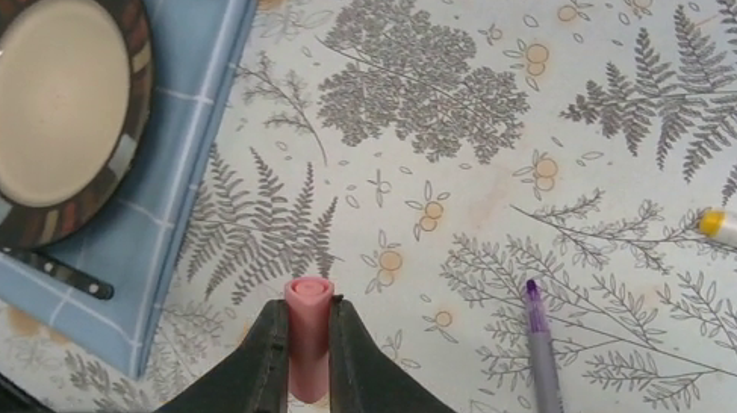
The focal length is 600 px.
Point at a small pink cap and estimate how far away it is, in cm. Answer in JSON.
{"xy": [307, 292], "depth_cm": 14.5}
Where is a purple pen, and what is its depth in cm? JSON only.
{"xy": [539, 338], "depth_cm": 28.7}
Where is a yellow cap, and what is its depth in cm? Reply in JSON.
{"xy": [712, 220], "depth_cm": 25.8}
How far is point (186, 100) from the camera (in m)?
0.39
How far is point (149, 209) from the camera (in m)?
0.40
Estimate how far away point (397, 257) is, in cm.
33.0
